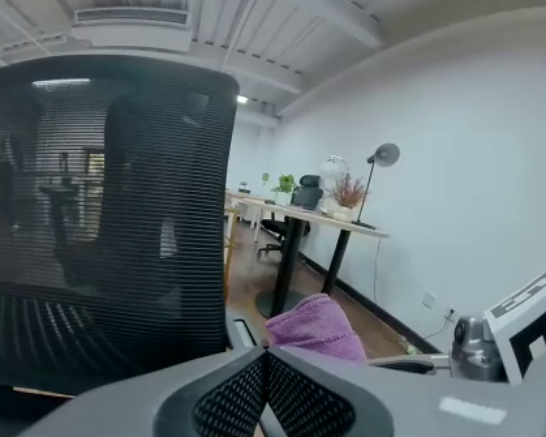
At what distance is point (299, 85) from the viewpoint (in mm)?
3134

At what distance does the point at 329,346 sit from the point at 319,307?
33 millimetres

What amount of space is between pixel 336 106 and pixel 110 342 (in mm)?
3055

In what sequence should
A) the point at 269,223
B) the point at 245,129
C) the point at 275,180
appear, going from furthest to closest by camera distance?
the point at 245,129 > the point at 275,180 > the point at 269,223

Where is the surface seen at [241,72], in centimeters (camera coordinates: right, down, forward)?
(-45.5, -232.4, 281.1)

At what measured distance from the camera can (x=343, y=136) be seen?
234.4 cm

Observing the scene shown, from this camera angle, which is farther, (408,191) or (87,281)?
(408,191)

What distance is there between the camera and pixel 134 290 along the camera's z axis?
0.158 metres

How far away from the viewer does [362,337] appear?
1.188 metres

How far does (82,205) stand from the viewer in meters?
0.152

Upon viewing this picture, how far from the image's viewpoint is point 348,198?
3.445ft

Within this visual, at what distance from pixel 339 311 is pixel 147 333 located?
18.6 centimetres

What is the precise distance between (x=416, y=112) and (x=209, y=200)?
2.059 metres

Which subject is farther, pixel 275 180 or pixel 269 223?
pixel 275 180

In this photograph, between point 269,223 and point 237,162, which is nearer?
point 269,223

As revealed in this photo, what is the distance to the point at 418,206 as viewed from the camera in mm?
1405

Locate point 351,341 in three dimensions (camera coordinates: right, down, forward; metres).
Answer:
(0.063, 0.093, 0.130)

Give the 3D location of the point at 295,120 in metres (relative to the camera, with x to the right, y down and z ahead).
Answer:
(0.412, -1.803, 3.528)

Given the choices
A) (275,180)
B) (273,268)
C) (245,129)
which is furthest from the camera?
(245,129)

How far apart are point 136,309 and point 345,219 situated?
1057mm

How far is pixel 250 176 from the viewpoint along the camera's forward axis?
4.769 metres

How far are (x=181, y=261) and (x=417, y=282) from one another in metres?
1.687

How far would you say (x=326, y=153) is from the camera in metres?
2.617
